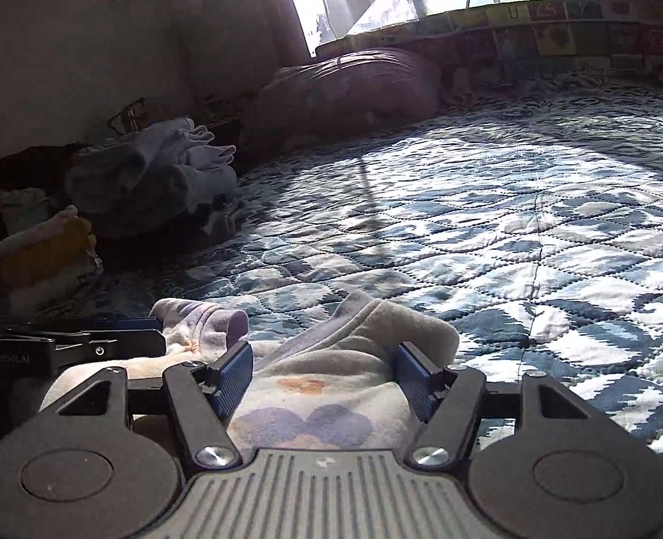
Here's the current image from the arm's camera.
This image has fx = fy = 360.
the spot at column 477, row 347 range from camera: 0.186 meters.
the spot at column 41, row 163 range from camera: 1.086 meters.
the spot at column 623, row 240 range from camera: 0.219 meters.
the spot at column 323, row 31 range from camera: 1.501 meters.
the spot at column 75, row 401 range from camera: 0.064 meters.
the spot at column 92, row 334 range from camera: 0.167 meters.
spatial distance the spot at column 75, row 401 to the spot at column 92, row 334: 0.125 meters.
